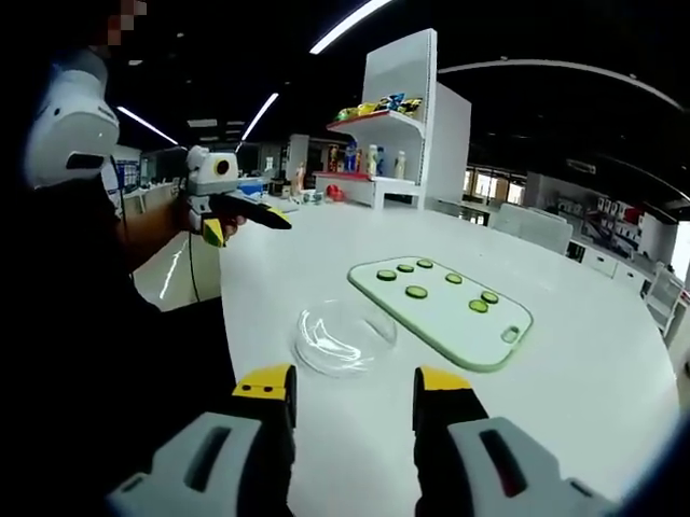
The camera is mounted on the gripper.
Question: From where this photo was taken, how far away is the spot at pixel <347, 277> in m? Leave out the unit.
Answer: 0.381

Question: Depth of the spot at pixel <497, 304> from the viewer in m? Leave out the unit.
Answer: 0.314

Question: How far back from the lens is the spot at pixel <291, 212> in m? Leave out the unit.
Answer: 0.892

